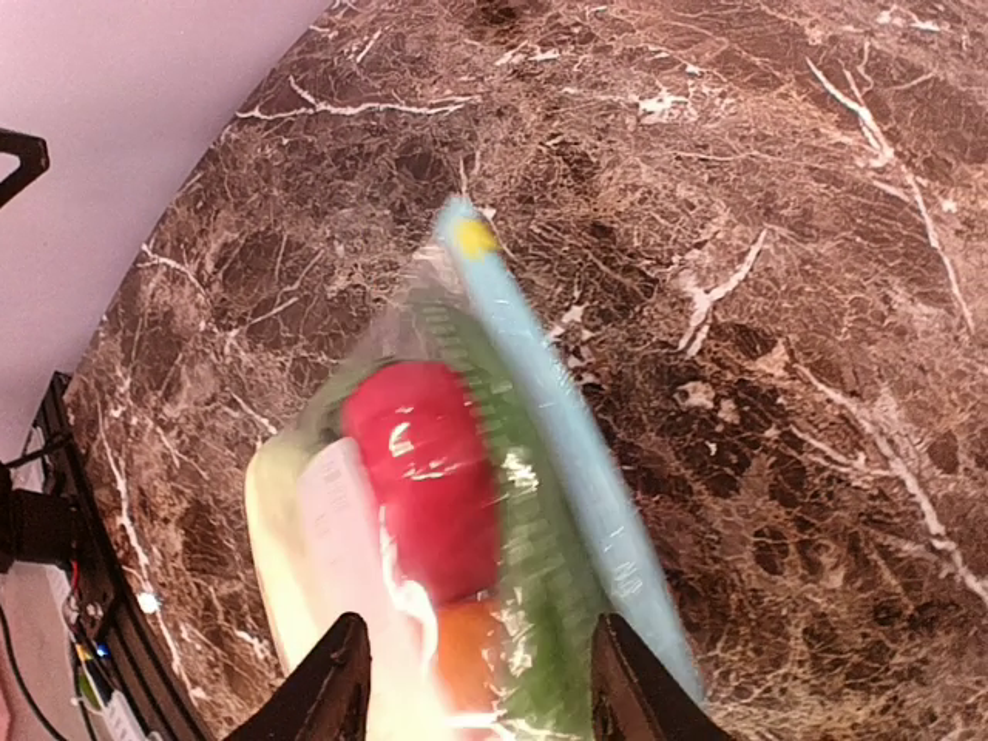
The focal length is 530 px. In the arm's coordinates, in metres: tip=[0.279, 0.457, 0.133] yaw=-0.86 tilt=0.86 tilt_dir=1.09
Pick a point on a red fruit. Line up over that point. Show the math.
Red fruit: at (409, 420)
Going straight down, the gripper lands at: (600, 591)
Gap right in the image ≈ -0.036 m
Gap up in the image ≈ 0.055 m
Image right, in the arm's axes = (cos(yaw), sin(yaw)) = (cos(-0.86), sin(-0.86)) = (0.652, -0.758)
Image up, in the arm's axes = (-sin(yaw), cos(yaw)) = (0.758, 0.652)
Move = gap right * image right + gap up * image up = -0.036 * (0.652, -0.758) + 0.055 * (0.758, 0.652) = (0.018, 0.063) m
Target = tip + move = (0.279, 0.457) + (0.018, 0.063) = (0.297, 0.520) m
Distance to move = sqrt(0.018^2 + 0.063^2) = 0.066 m
Lined up before moving (within 0.02 m)? 0.066 >= 0.02, so no
